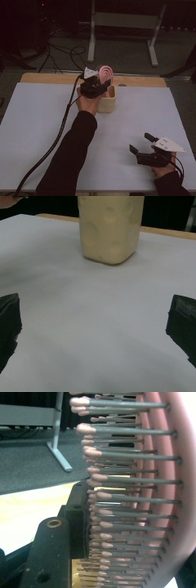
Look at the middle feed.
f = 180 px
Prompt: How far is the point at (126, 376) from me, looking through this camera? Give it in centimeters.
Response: 15.5 centimeters

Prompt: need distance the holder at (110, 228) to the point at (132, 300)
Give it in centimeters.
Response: 10.9 centimeters

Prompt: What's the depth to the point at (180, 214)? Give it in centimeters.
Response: 158.3 centimeters

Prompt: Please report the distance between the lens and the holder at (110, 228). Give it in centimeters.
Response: 25.9 centimeters

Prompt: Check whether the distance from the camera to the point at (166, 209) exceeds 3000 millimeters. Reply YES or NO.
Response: NO

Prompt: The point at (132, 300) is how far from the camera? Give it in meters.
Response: 0.232 meters

